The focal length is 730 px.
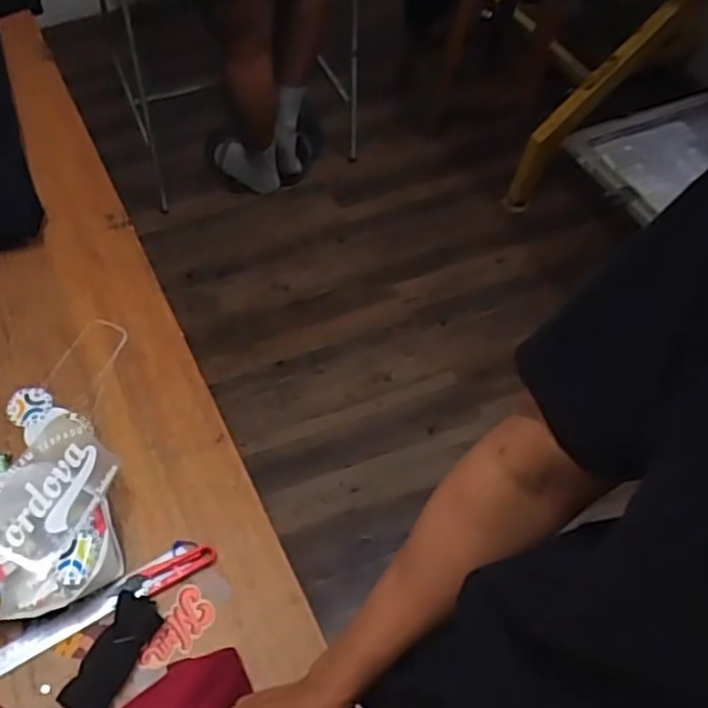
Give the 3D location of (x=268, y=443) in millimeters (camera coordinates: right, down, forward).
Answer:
(-215, 221, 1726)

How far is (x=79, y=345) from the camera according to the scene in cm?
89.8

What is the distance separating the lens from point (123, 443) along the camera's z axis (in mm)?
816

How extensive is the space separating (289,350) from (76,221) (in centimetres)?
91.8

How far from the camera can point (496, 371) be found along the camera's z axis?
1.95 metres

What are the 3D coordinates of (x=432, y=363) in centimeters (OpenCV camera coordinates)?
(17.4, 3.6, 194.3)

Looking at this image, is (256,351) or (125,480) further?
(256,351)

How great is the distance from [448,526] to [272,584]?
29.9 centimetres

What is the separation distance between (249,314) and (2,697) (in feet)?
4.52

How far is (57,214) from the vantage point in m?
1.03

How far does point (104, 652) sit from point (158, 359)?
0.37 m

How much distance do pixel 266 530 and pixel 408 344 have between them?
1190 millimetres

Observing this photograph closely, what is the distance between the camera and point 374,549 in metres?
1.60

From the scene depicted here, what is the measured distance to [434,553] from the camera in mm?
521

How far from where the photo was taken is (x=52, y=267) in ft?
3.13

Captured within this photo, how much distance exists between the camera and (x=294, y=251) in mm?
2081

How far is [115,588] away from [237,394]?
1.08 metres

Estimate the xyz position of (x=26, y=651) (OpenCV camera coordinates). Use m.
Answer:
(-0.332, 0.303, 0.661)

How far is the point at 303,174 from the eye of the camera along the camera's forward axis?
226.8 cm
